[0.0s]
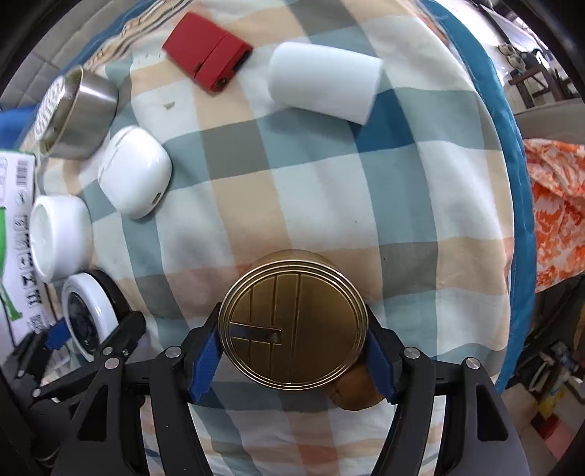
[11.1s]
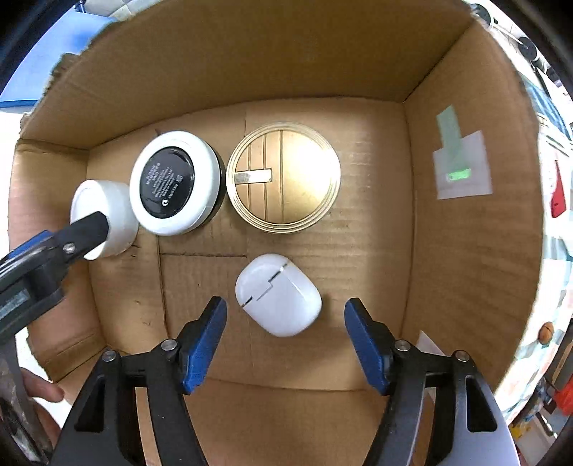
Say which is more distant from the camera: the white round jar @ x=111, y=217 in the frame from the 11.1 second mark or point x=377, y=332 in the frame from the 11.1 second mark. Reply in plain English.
Looks like the white round jar @ x=111, y=217 in the frame from the 11.1 second mark.
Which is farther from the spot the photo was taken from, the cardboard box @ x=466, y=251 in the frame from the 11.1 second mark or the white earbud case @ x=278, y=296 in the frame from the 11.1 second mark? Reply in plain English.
That's the white earbud case.
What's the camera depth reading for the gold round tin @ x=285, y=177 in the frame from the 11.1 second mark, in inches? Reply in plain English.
4 inches.
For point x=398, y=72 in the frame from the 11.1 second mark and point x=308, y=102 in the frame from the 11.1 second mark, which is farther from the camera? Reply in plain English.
Point x=308, y=102 in the frame from the 11.1 second mark, I'd say.
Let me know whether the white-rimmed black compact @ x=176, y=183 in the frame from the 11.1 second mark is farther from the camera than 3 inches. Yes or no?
yes
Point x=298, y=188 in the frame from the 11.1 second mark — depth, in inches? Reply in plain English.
Point x=298, y=188 in the frame from the 11.1 second mark sits about 4 inches away.
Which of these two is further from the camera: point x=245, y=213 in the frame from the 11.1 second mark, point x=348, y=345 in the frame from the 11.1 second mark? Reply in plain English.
I think point x=348, y=345 in the frame from the 11.1 second mark.
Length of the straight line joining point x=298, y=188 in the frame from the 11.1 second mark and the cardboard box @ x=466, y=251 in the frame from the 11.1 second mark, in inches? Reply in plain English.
4 inches or so.
